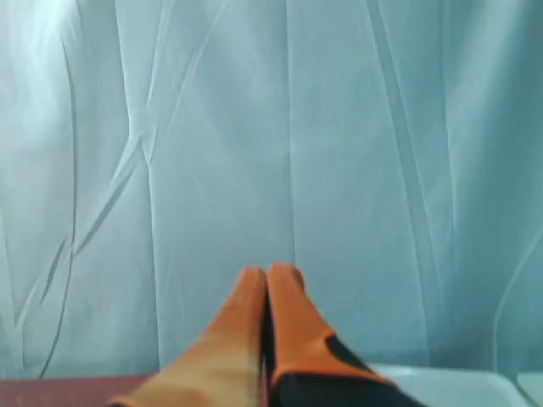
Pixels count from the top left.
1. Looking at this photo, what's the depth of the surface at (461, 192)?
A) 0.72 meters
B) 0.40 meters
A) 0.72 meters
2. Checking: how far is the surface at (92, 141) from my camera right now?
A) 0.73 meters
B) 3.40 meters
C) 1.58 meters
A) 0.73 meters
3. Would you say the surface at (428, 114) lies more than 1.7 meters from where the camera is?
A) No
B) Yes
A) No
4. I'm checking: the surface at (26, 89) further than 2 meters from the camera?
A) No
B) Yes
A) No
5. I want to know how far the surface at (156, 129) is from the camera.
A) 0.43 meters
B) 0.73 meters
B) 0.73 meters
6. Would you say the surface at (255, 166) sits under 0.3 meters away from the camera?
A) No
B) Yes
A) No
